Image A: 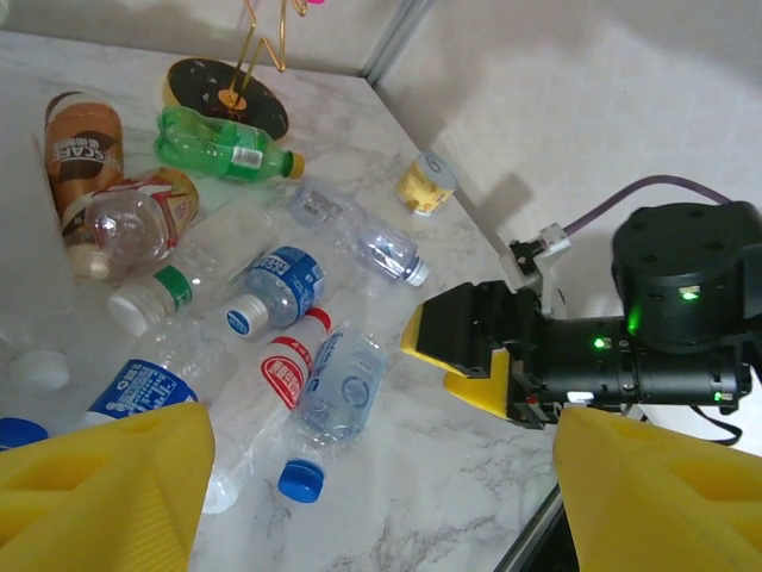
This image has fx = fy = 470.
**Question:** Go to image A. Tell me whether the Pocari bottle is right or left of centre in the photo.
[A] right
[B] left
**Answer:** [B] left

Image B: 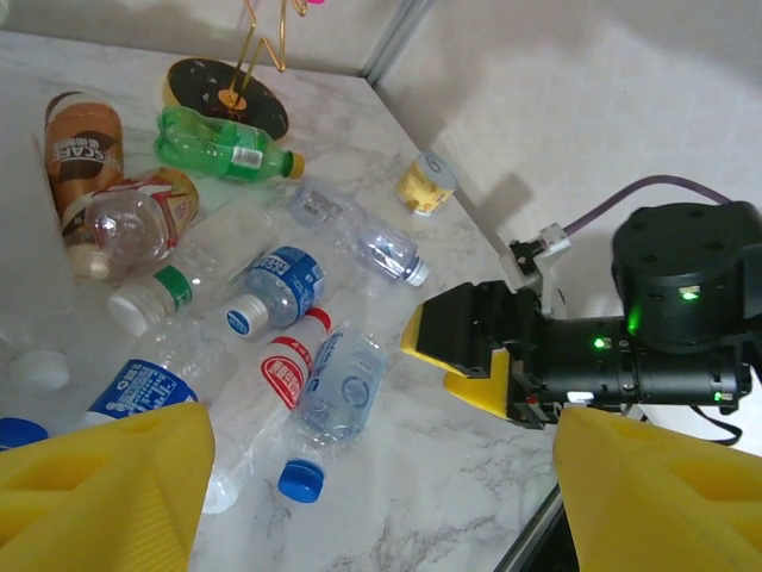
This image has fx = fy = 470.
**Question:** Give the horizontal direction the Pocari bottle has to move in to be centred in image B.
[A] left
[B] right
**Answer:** [B] right

